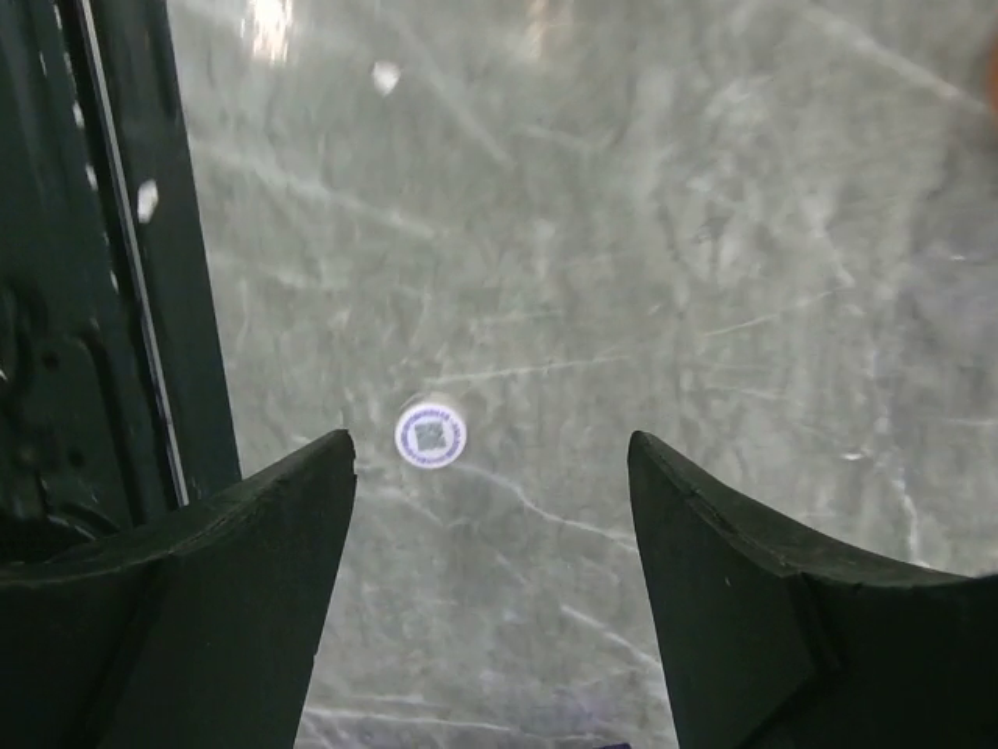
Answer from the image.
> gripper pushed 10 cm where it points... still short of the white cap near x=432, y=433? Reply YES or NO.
NO
